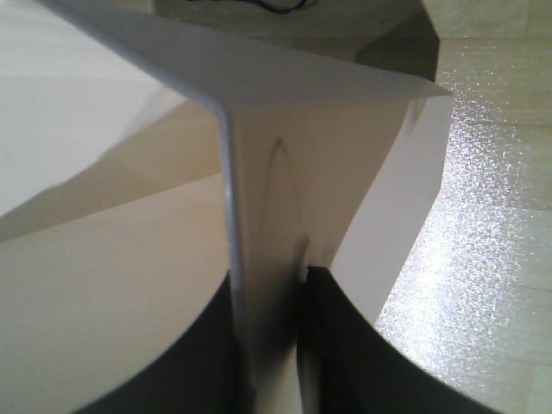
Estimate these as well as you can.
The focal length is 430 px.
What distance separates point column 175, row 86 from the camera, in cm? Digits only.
7.8
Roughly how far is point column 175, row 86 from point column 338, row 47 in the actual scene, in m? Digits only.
0.630
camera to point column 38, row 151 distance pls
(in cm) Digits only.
34.7
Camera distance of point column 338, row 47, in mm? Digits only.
663
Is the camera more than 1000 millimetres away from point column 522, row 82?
no
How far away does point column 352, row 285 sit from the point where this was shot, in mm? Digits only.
185
